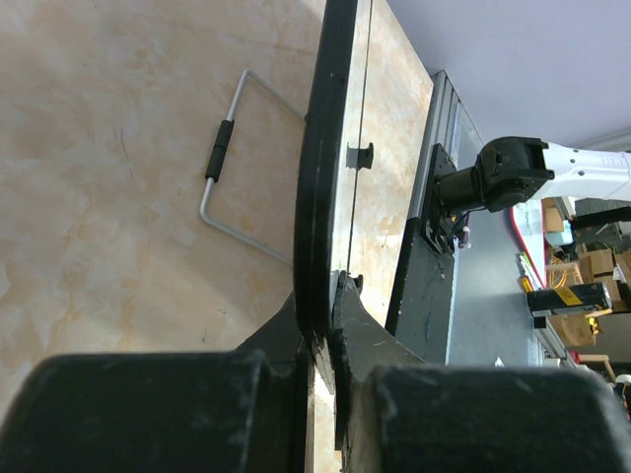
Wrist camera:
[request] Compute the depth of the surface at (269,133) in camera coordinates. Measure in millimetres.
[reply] roughly 346 mm
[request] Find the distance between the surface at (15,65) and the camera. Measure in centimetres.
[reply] roughly 21.0 cm
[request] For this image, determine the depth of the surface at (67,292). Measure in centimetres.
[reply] roughly 20.6 cm
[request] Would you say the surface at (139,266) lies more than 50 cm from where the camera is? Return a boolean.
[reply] false
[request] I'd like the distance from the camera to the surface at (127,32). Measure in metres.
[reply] roughly 0.263 m
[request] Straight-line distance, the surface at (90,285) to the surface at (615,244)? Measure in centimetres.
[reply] roughly 462.6 cm
